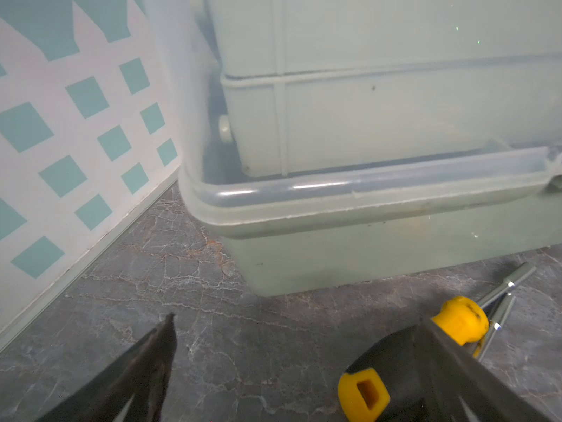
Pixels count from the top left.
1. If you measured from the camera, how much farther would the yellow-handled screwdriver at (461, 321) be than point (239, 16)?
around 7.5 cm
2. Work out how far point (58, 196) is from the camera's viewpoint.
around 24.8 cm
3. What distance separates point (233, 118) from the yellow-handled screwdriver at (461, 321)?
around 17.0 cm
